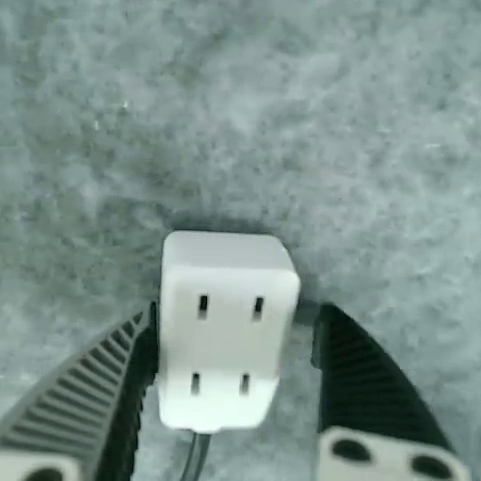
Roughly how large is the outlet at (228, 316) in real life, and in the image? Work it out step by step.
Physical size ≈ 5.1 cm
Opposite edges: (224, 428), (232, 235)
Size in the image = √((232 - 224)² + (428 - 235)²) = 193 px
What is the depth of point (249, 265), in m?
0.101
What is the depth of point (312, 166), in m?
0.106
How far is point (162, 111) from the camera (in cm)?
9.8
